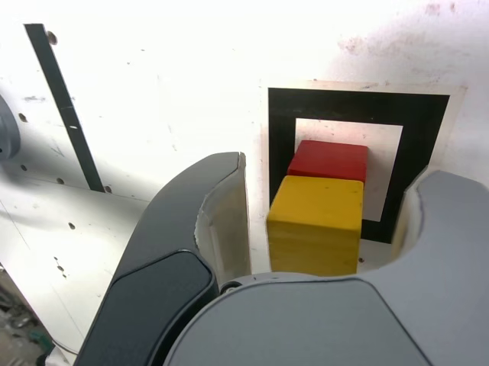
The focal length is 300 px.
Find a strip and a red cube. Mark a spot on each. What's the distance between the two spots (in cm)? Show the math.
Strip: pixel (61, 107), depth ≈ 25.6 cm
Red cube: pixel (329, 160), depth ≈ 16.8 cm
Gap across the image ≈ 21.2 cm
Depth gap = 25.6 - 16.8 = 8.8 cm
Straight-line distance = √(gap across the image² + depth gap²) = √(21.2² + 8.8²) = 23.0 cm
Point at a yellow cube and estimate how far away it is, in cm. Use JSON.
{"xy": [316, 220], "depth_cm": 12.7}
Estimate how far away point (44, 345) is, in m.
3.164
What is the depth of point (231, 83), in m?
0.191
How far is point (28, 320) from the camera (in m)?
2.995
